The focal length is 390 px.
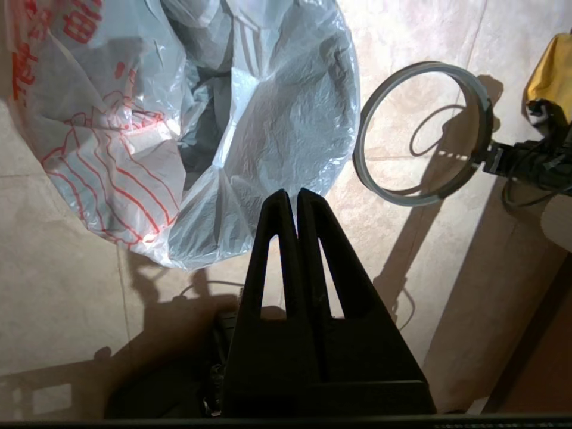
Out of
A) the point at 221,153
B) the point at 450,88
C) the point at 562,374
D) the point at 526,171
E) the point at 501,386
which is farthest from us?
the point at 501,386

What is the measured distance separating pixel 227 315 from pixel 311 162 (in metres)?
0.452

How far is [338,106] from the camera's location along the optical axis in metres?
0.332

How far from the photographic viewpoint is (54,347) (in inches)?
25.81

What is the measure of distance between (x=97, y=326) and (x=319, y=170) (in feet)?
1.791

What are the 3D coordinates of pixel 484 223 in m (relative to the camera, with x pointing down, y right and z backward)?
(0.022, 0.450, -0.916)

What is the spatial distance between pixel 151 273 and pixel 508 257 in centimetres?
87.1

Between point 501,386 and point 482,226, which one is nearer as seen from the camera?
point 482,226

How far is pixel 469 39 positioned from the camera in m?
0.674

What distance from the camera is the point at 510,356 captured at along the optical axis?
4.105 ft

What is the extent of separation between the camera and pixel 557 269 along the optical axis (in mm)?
1113

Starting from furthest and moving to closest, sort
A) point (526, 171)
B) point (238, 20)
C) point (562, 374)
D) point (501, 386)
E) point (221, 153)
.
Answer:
1. point (501, 386)
2. point (562, 374)
3. point (526, 171)
4. point (221, 153)
5. point (238, 20)

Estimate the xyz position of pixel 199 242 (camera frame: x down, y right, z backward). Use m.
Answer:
(0.026, -0.081, -0.349)

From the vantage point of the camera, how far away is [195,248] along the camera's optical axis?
0.346 m

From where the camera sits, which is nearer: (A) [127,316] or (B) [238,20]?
(B) [238,20]

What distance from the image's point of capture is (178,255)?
0.339m

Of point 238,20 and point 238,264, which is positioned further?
point 238,264

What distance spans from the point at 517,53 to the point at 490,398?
3.688 feet

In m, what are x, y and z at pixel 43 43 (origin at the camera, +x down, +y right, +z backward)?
(-0.109, -0.155, -0.235)

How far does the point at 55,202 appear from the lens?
548 mm

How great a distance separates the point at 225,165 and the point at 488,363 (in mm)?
1168

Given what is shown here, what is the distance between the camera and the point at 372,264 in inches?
33.42

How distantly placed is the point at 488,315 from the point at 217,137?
0.997 meters
